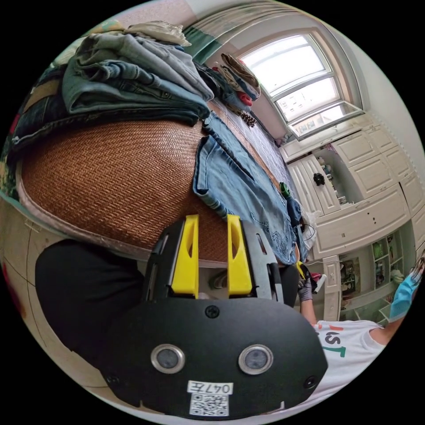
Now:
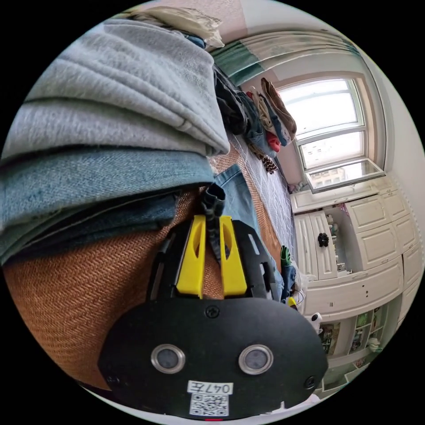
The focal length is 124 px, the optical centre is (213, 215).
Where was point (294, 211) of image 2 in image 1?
[286, 160]
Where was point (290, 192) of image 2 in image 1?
[278, 146]
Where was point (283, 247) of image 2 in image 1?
[281, 183]
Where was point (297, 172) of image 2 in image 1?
[280, 126]
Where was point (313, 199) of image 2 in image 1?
[300, 146]
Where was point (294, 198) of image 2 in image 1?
[283, 149]
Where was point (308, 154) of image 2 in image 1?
[285, 107]
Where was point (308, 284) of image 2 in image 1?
[316, 221]
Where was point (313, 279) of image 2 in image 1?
[319, 215]
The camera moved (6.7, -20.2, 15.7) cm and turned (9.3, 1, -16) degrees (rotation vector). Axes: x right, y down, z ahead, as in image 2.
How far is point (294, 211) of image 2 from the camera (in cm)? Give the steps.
Same point in image 1: (286, 160)
Lens distortion: too large to triangulate
Depth by eye: about 188.5 cm
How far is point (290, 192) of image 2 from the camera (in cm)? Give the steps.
Same point in image 1: (278, 146)
Lens distortion: too large to triangulate
Depth by eye: about 220.2 cm
